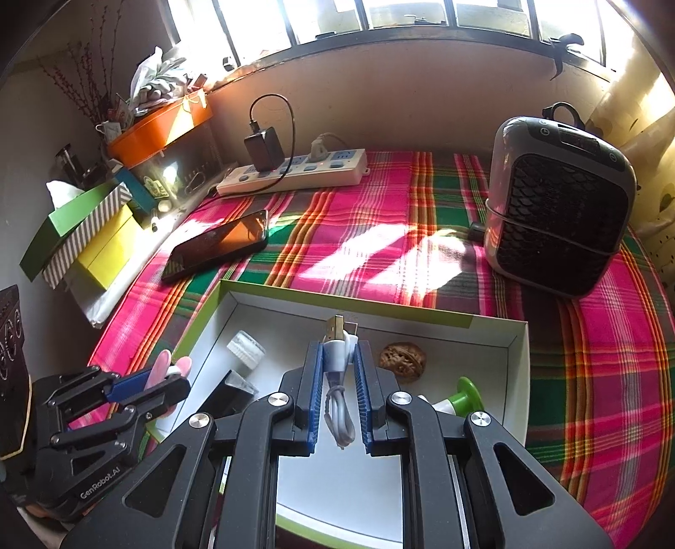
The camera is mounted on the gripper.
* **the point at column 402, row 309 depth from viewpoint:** 0.16 m.
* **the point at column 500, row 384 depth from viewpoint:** 0.14 m.
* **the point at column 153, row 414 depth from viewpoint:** 0.11 m.
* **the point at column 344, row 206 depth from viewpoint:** 0.30 m.
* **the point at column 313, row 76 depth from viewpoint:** 0.35 m.
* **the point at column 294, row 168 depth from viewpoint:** 0.36 m.
